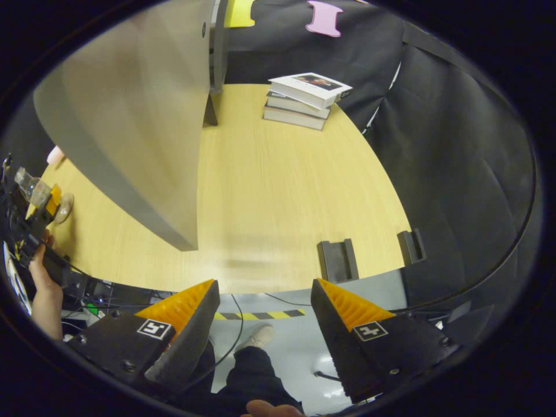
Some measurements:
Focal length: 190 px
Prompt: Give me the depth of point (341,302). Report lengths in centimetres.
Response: 10.2 centimetres

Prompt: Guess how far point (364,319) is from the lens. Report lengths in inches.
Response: 3.1 inches

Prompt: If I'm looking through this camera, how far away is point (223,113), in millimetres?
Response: 432 millimetres

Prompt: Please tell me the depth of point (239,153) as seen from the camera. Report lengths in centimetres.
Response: 36.4 centimetres

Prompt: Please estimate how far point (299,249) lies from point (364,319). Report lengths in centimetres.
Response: 20.7 centimetres

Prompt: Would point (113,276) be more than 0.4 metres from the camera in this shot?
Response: no

